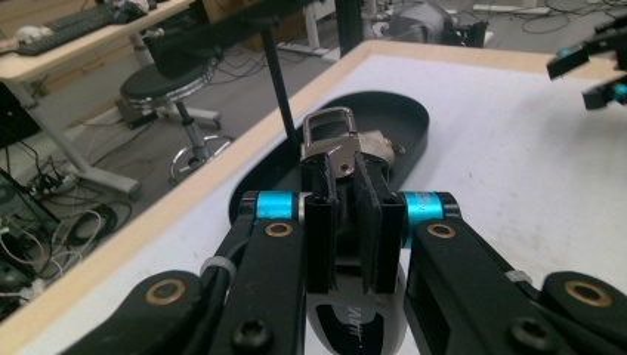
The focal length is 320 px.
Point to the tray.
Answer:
(402,117)

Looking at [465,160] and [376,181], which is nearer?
[376,181]

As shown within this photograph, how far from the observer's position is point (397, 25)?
1822 millimetres

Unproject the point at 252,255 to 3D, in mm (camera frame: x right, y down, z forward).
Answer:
(-13, 16, 67)

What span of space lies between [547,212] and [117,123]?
87.71 inches

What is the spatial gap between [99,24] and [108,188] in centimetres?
69.9

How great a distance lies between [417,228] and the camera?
0.075 meters

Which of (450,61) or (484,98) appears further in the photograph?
(450,61)

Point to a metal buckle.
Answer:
(330,139)

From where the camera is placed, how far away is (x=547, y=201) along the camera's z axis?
0.315 metres

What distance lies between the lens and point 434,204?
0.084 meters

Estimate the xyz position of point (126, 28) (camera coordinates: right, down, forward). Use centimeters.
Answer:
(-69.1, -54.9, 117.5)

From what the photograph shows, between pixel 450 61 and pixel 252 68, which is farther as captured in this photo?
pixel 252 68

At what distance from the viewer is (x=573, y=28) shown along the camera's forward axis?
2042 mm

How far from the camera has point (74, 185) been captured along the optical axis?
5.034 ft

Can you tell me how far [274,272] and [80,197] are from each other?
176.1cm

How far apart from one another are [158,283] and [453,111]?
18.69 inches

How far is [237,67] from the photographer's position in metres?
2.299

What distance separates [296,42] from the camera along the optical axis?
8.057 feet
